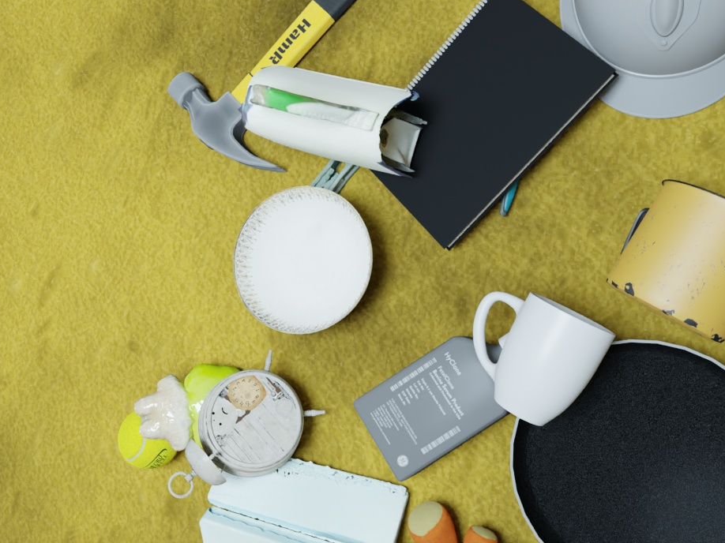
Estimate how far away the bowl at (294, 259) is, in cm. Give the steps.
Edge pixels: (303, 186), (303, 334)
Physical size ≈ 14.7 cm
Apparent size = 334 − 186 = 148 px
Focal length ≈ 720 px
Depth = focal length × physical size ÷ apparent size = 720 × 14.7 ÷ 148 = 71.5 cm
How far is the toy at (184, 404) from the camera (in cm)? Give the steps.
Edge pixels: (222, 366), (176, 451)
Physical size ≈ 9.9 cm
Apparent size = √((222 − 176)² + (451 − 366)²) = 97 px
Depth = focal length × physical size ÷ apparent size = 720 × 9.9 ÷ 97 = 73.5 cm
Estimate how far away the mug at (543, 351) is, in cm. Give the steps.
Edge pixels: (474, 314), (591, 378)
Physical size ≈ 10.8 cm
Apparent size = √((591 − 474)² + (378 − 314)²) = 133 px
Depth = focal length × physical size ÷ apparent size = 720 × 10.8 ÷ 133 = 58.5 cm
